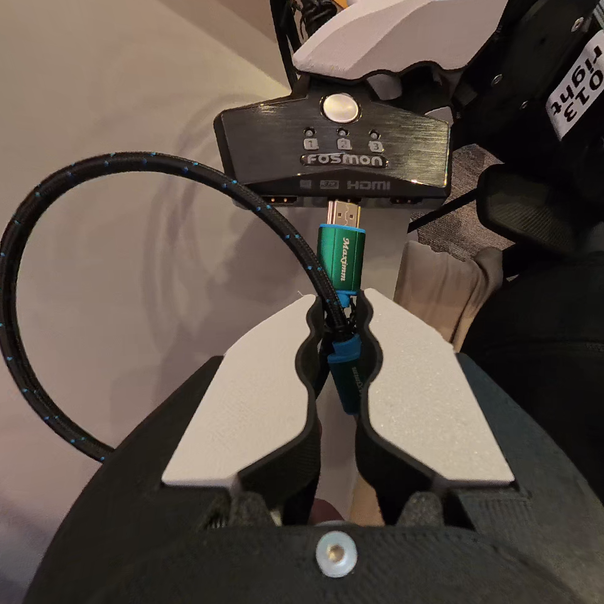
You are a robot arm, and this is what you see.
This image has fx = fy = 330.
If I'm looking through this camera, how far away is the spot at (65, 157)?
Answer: 10.1 in
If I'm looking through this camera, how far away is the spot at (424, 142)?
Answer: 5.5 in
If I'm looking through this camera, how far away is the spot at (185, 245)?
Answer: 10.7 in
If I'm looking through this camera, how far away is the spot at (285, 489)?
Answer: 2.8 in
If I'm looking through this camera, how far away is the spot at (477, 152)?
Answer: 58.1 in
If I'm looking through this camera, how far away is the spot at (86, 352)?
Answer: 9.4 in
